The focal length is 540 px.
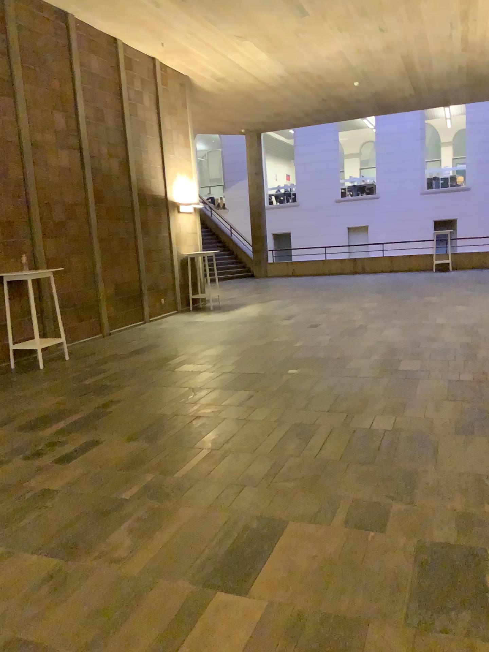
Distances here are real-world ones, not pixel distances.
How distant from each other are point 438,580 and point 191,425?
2.32 m

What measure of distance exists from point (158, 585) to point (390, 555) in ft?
3.29

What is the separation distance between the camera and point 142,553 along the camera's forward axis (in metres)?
2.50

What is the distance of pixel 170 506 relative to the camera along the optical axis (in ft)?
9.56

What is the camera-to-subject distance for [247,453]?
3557mm

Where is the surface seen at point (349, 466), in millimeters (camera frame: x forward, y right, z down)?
(3273, 638, 890)

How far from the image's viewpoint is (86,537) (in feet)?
8.71

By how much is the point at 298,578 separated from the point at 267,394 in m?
2.58

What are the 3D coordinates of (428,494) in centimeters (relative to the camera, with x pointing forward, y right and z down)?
(286, 97, 93)

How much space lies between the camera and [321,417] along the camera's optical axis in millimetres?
4137

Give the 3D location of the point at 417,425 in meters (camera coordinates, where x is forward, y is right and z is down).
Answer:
(3.83, 1.23, 0.75)

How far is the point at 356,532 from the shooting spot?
2553 mm

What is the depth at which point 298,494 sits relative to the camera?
296 centimetres

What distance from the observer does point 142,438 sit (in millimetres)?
3963

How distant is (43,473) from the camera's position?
11.3 ft

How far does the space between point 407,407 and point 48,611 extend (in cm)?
294
